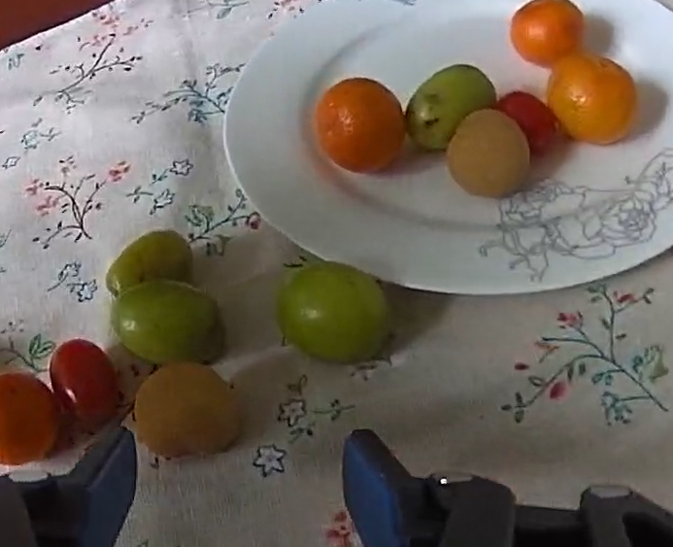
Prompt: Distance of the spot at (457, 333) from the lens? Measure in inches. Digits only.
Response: 8.4

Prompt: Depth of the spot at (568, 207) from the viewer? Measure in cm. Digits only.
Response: 23.6

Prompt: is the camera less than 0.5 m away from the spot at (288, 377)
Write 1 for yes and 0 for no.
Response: 1

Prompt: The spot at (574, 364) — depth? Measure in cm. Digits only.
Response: 19.9

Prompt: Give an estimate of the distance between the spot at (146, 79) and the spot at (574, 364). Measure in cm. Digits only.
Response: 25.0

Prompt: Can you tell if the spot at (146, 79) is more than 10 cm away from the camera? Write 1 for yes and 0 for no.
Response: 1

